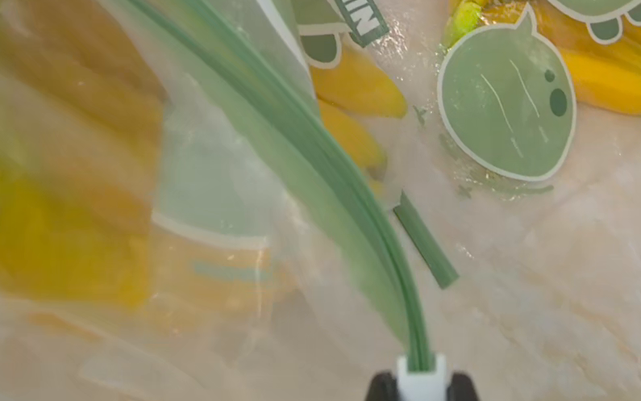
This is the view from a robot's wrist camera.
Farther one, the spot at <564, 174> or the spot at <2, 334>? -> the spot at <564, 174>
What's the z-distance of the white slider at <423, 390> from the camera? -> 9.3 centimeters
Depth of the spot at <507, 323> from the viewer? -> 30.9 centimeters
What is the depth value of the spot at <603, 106>? -> 39.5 centimeters
Work out how far the spot at <456, 227> is from the camera's viewpoint. -> 33.6 centimeters
